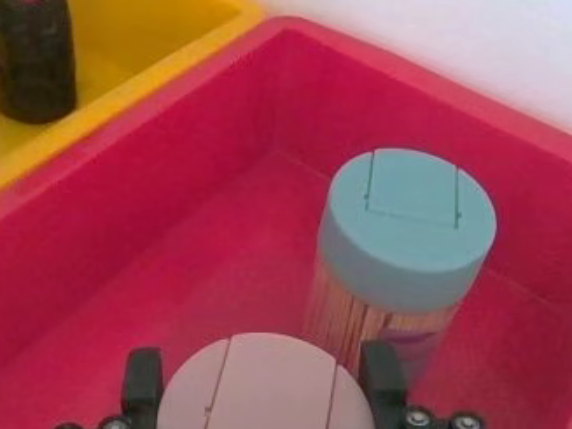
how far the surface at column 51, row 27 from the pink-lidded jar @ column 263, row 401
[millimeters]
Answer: 213 millimeters
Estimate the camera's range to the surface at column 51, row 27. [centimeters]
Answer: 29.4 centimeters
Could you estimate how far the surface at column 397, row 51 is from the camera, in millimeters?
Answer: 295 millimeters
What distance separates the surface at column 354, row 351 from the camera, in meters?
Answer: 0.221 meters
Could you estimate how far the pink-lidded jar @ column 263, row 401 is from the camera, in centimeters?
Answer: 15.1 centimeters
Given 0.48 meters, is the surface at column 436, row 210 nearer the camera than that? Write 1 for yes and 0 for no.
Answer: 1
